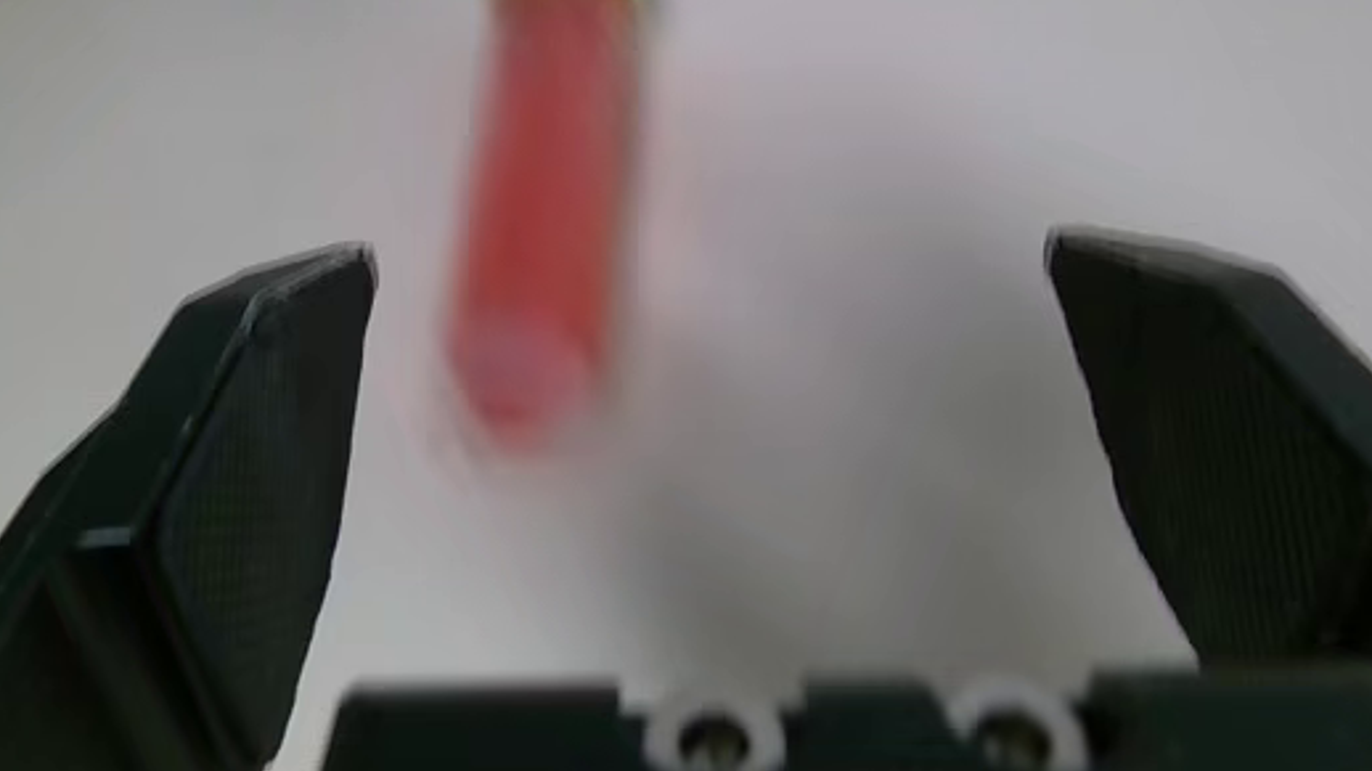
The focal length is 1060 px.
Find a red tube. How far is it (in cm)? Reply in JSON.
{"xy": [549, 176], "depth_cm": 19.3}
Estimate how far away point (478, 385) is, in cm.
17.5
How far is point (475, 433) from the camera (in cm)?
18.3
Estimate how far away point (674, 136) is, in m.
0.218
